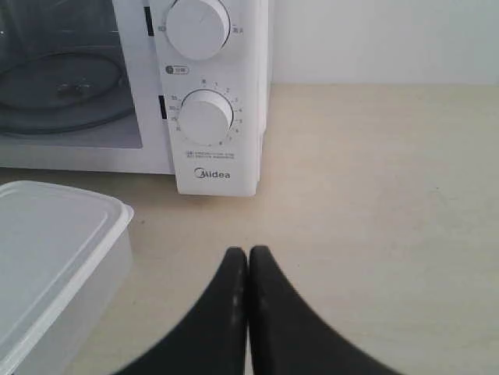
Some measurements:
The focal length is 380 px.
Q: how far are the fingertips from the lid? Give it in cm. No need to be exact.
23 centimetres.
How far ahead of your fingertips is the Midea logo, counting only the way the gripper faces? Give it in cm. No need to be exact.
26 centimetres.
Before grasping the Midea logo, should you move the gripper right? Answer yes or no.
No.
